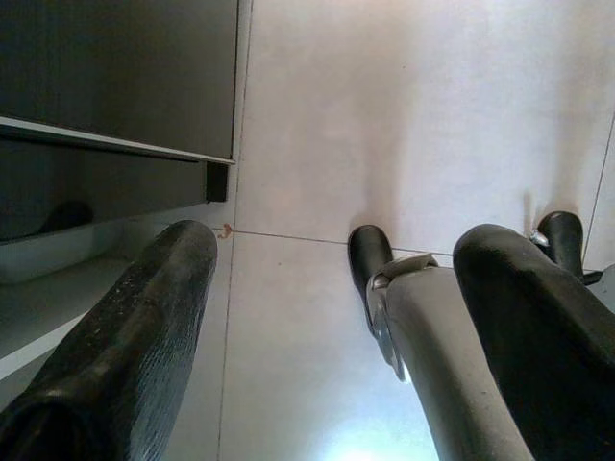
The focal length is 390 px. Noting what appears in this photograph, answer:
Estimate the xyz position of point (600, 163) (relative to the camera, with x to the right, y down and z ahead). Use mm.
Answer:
(445, -102, 599)

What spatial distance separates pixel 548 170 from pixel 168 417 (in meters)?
0.672

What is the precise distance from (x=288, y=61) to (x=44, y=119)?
0.450m

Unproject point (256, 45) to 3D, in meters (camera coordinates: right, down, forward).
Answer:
(-0.084, -0.281, 0.596)

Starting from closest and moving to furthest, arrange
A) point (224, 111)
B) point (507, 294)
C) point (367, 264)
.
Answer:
point (507, 294) < point (224, 111) < point (367, 264)

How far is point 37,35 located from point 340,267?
0.506 metres

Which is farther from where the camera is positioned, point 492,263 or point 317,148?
point 317,148

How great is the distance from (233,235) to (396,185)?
0.274 metres

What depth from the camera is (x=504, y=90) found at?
587 millimetres

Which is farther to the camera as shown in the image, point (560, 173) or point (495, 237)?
point (560, 173)

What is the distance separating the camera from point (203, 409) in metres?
0.688

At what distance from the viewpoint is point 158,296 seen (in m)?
0.067

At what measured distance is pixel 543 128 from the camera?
0.593 meters

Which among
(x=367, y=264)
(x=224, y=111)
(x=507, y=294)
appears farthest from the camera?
(x=367, y=264)

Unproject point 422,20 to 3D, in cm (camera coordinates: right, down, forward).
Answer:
(16.5, -31.1, 57.8)

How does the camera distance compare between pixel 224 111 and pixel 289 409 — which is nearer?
pixel 224 111

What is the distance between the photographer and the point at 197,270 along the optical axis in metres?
0.085

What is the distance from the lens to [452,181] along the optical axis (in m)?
0.610

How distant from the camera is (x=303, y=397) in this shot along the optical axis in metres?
0.672

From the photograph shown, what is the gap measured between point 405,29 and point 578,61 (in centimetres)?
26.1

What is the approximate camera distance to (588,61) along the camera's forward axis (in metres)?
0.579

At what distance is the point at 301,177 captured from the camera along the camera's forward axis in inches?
24.46

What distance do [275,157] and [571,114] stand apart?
1.493ft
